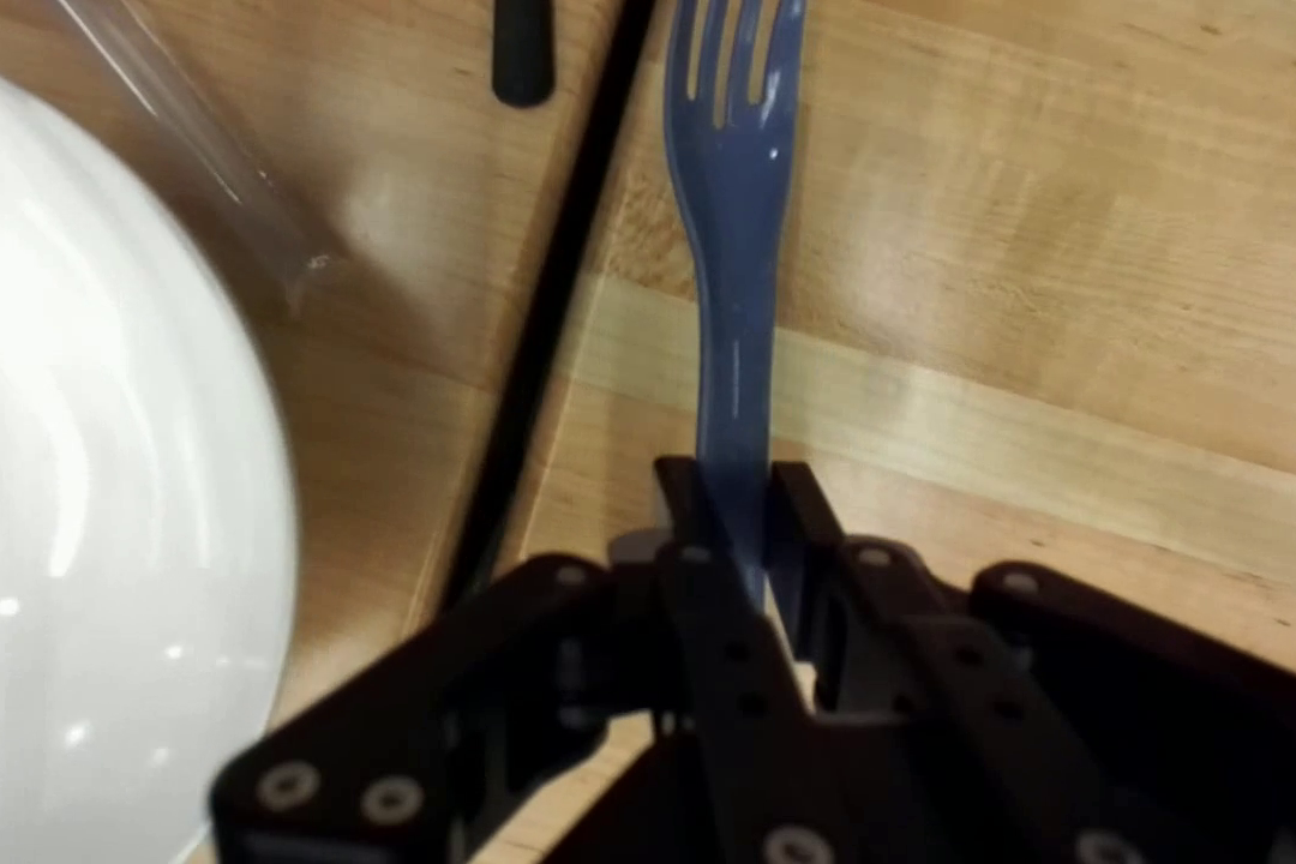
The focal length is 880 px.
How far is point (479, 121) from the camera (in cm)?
21.7
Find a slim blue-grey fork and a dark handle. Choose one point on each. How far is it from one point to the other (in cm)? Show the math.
Slim blue-grey fork: pixel (732, 157), depth ≈ 17.1 cm
Dark handle: pixel (514, 40), depth ≈ 21.2 cm
Difference in the image plane ≈ 6.1 cm
Depth difference = 21.2 - 17.1 = 4.1 cm
Total distance = √(difference in the image plane² + depth difference²) = √(6.1² + 4.1²) = 7.3 cm
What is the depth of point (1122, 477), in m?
0.223
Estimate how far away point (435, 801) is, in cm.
8.5
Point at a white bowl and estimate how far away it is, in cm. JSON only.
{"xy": [55, 520], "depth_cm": 21.1}
